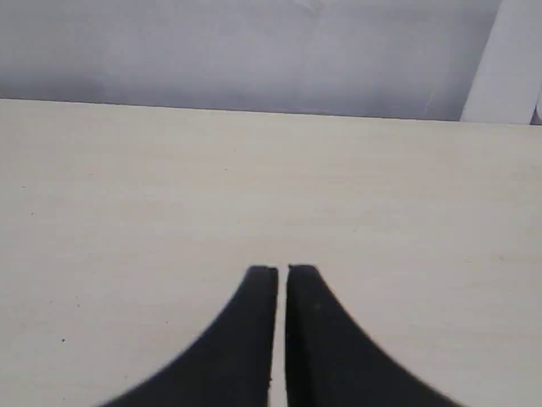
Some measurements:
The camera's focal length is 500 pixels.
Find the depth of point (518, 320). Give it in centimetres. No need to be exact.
approximately 38 cm
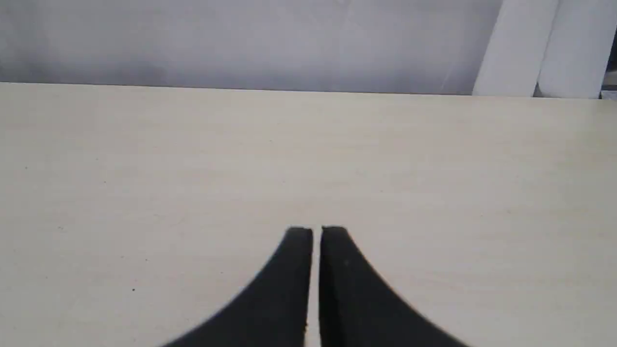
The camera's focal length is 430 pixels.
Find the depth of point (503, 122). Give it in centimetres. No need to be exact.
approximately 62 cm
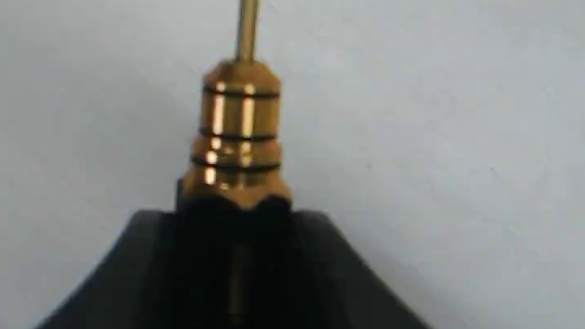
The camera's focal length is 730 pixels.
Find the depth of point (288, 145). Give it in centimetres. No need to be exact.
approximately 21 cm
